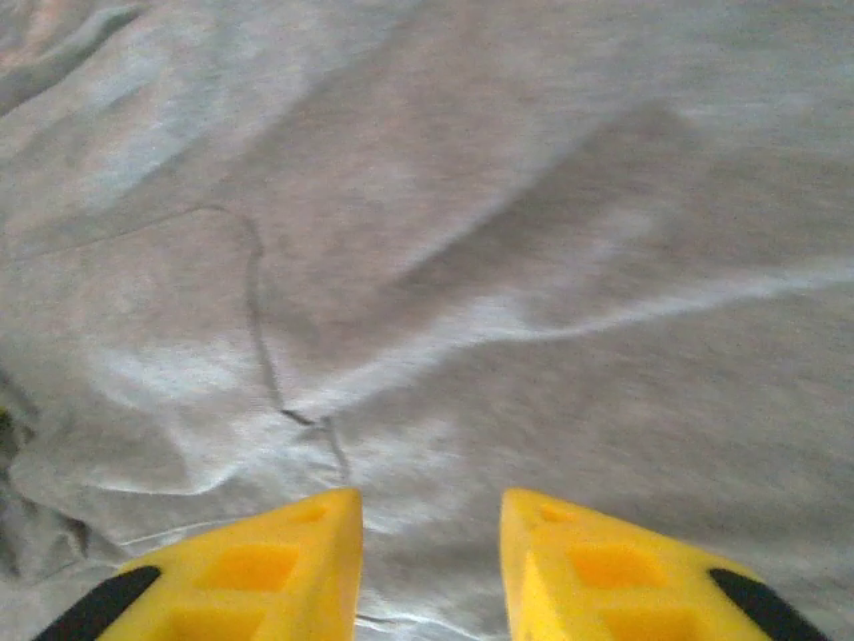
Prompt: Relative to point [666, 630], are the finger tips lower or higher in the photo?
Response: Higher

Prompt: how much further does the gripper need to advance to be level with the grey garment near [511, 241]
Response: Approx. 8.1 centimetres

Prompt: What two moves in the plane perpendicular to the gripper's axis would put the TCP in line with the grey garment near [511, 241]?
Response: 2.3 centimetres right, 2.4 centimetres up

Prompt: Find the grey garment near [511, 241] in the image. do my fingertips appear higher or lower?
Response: Lower

